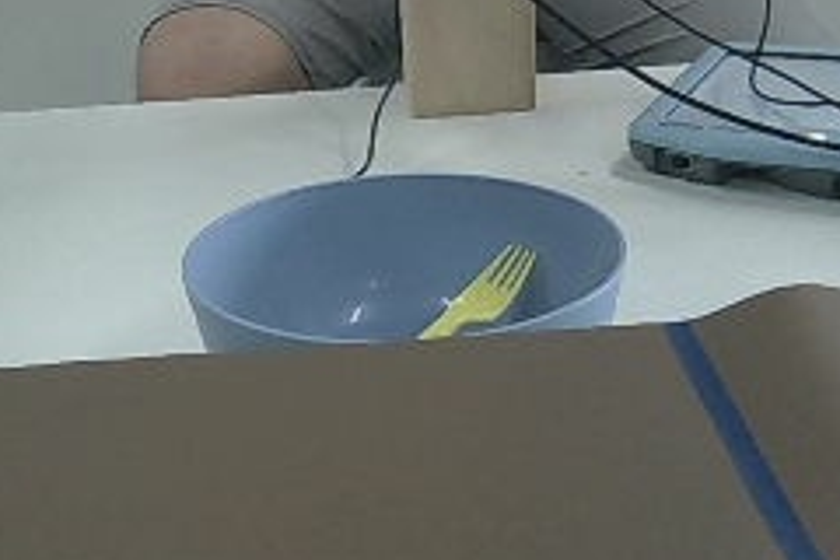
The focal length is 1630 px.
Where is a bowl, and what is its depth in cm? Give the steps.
Pixel: (355, 260)
Endpoints: (183, 272), (619, 243)
Span in the image = sqrt((619 - 183)**2 + (272 - 243)**2) = 437 px
Real span ~ 19.5 cm
Depth = focal length * real span / span in the image = 1630 * 19.5 / 437 = 72.7 cm
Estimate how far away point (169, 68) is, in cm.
130.6
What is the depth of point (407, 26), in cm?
117.2
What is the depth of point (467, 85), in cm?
118.6
